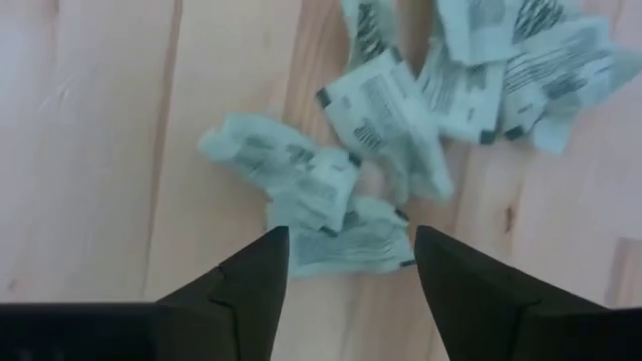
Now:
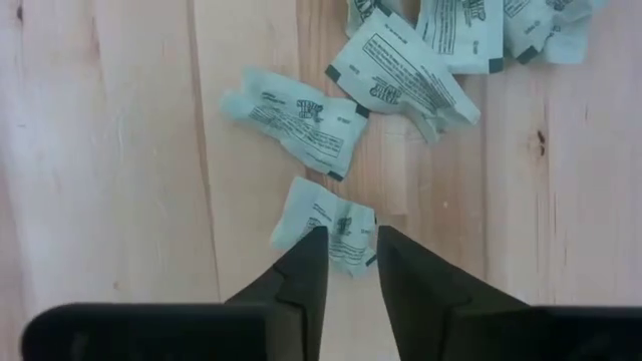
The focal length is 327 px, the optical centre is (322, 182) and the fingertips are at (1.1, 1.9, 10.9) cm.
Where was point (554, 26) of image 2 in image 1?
[544, 112]
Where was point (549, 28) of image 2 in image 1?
[539, 113]
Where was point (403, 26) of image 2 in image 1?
[405, 76]
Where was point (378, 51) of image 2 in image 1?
[375, 95]
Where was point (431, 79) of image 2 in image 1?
[418, 141]
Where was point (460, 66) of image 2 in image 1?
[452, 129]
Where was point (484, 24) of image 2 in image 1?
[482, 94]
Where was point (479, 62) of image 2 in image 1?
[471, 130]
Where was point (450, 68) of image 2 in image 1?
[442, 129]
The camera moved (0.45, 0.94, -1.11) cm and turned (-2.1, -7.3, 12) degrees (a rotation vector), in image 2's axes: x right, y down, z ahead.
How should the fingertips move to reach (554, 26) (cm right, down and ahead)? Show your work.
Same point in image 1: (544, 112)
Lens distortion: small
With the camera's turn undone = (544, 112) rotated by (2.1, 7.3, -12) degrees = (590, 37)
Disparity in x = 590 - 554 = 36 px
Pixels from centre = 590 - 322 = 268 px
Depth = (focal length × move right - pixels from centre × move ahead) / disparity = (327 × 0.45 - 268 × (-1.11)) / 36 = (147.15 - (-297.48)) / 36 = 444.63 / 36 = 12.4 cm
Right of the camera = (x - centre x) × depth / focal length = (554 - 322) × 12.4 / 327 = 8.8 cm
Down from the camera = (y - centre y) × depth / focal length = (26 - 182) × 12.4 / 327 = -5.9 cm
From the fingertips = (right, down, depth) - fingertips = (8.8, -5.9, 12.4) - (1.1, 1.9, 10.9) = (7.7, -7.8, 1.5) cm
Between the fingers? no
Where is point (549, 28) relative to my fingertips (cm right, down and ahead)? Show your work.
Same point in image 1: (539, 113)
Lens distortion: small
With the camera's turn undone = (539, 113) rotated by (2.1, 7.3, -12) degrees = (584, 40)
Disparity in x = 584 - 549 = 35 px
Pixels from centre = 584 - 322 = 262 px
Depth = (focal length × move right - pixels from centre × move ahead) / disparity = (327 × 0.45 - 262 × (-1.11)) / 35 = (147.15 - (-290.82)) / 35 = 437.97 / 35 = 12.5 cm
Right of the camera ≈ 8.8 cm
Down from the camera ≈ -6.0 cm
From the fingertips = (right, down, depth) - fingertips = (8.8, -6.0, 12.5) - (1.1, 1.9, 10.9) = (7.7, -7.9, 1.6) cm
Between the fingers? no
